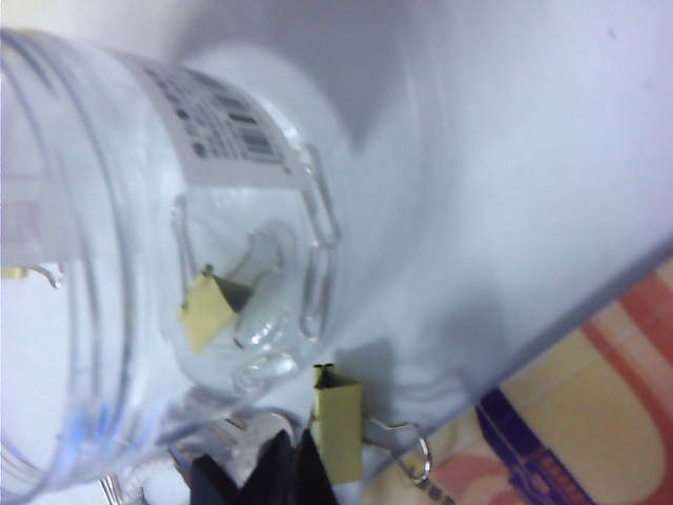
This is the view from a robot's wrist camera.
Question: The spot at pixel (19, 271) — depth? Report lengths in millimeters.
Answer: 227 millimeters

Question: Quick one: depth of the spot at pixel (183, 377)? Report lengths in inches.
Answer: 6.5 inches

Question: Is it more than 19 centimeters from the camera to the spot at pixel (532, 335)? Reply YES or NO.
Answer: NO

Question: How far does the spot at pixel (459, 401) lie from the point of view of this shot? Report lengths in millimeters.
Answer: 111 millimeters

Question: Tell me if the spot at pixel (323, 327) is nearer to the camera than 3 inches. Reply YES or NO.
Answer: NO

